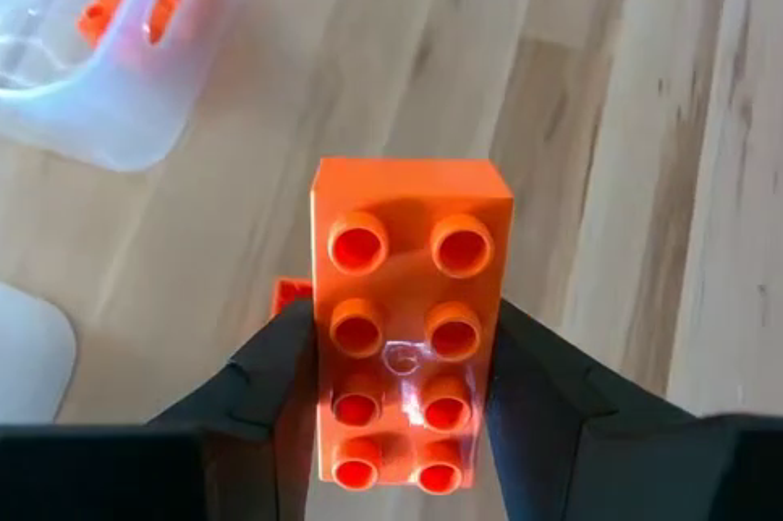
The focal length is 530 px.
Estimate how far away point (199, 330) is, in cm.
21.1
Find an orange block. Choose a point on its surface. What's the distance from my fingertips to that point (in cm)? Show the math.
Where the fingertips would meet: pixel (398, 326), depth ≈ 11.0 cm
Orange block: pixel (408, 216), depth ≈ 8.0 cm
Forward = object depth − fingertip depth = 8.0 − 11.0 = -3.0 cm
Right of the fingertips ≈ -0.1 cm
Down from the fingertips ≈ -2.2 cm
Straight-line distance = √(forward² + right² + down²) = √((-3.0)² + (-0.1)² + (-2.2)²) = 3.7 cm
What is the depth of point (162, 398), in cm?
20.4
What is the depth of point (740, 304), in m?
0.208
